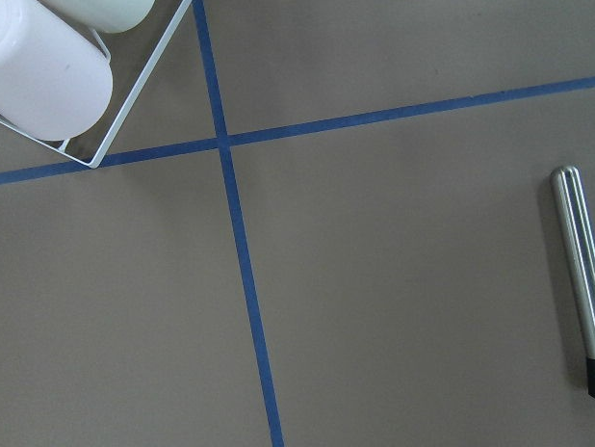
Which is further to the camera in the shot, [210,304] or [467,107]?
[467,107]

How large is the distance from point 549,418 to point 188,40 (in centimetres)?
46.9

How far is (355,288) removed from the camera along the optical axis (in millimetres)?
396

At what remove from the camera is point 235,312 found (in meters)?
0.385

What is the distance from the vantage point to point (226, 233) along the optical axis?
38.9 cm

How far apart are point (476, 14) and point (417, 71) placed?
8.2 centimetres

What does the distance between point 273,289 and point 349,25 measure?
0.818ft

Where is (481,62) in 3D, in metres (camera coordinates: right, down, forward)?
(0.173, -0.151, 0.420)

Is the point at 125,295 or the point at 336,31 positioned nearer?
the point at 125,295

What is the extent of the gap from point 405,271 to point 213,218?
177mm

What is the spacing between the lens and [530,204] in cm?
41.4

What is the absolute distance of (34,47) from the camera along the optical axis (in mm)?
235

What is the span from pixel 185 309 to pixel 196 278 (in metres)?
0.028

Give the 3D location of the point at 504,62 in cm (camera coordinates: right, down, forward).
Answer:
(19.4, -15.2, 42.2)

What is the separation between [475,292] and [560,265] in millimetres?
86

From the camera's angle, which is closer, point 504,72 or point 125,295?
point 125,295

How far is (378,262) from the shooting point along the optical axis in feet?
1.309

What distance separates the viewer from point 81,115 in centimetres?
28.6

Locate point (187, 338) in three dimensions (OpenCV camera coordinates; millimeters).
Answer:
(-94, 98, 380)

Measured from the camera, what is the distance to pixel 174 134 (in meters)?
0.391

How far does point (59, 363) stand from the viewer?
37.0 cm
